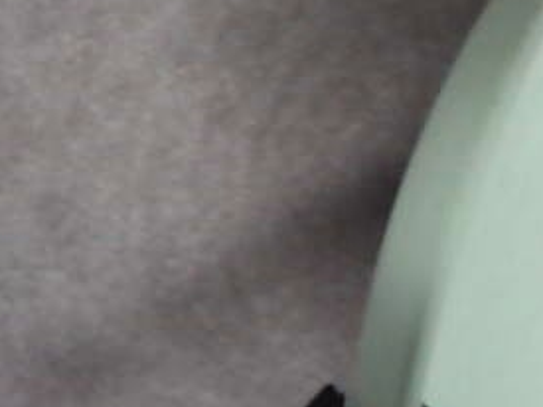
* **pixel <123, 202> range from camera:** 19cm.
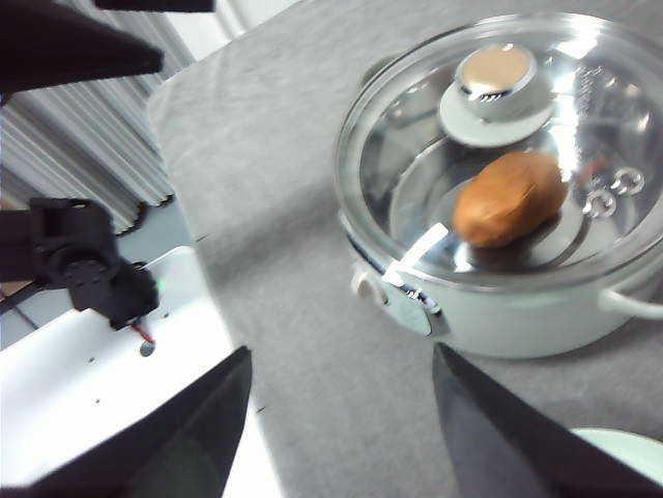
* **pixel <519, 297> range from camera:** 27cm.
